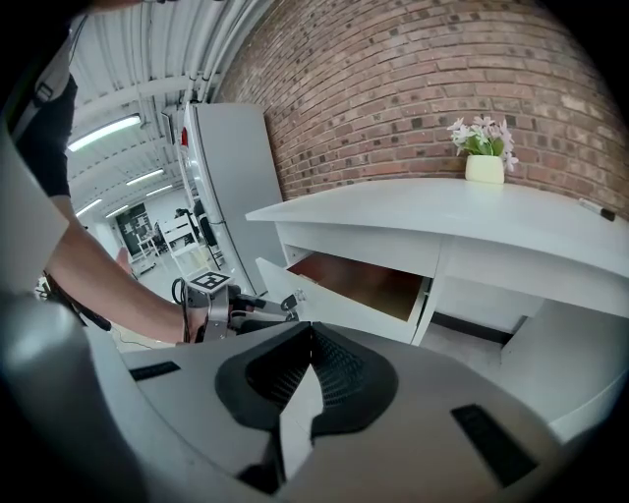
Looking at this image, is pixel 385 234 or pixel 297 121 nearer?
pixel 385 234

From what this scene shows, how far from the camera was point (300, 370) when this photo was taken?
0.297 ft

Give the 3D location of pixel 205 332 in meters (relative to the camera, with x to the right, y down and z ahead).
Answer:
(-0.135, 0.104, 0.149)

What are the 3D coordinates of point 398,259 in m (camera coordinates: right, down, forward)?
(0.107, 0.012, 0.173)

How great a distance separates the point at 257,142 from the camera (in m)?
0.942

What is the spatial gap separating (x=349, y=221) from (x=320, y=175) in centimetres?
89.3

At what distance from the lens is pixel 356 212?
0.126 metres

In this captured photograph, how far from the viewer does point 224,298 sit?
7.26 inches

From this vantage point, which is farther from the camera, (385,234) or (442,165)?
(442,165)

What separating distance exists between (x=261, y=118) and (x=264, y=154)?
311 millimetres

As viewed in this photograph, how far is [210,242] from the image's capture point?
1.773 m

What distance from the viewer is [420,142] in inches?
17.95

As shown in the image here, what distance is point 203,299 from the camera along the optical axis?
18.6 cm

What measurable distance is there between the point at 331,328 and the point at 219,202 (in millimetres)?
1058

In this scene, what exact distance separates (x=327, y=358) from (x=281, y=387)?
0.115ft

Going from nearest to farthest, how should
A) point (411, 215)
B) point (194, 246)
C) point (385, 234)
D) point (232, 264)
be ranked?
point (411, 215), point (385, 234), point (232, 264), point (194, 246)

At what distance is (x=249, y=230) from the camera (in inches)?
41.26

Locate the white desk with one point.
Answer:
(414, 201)
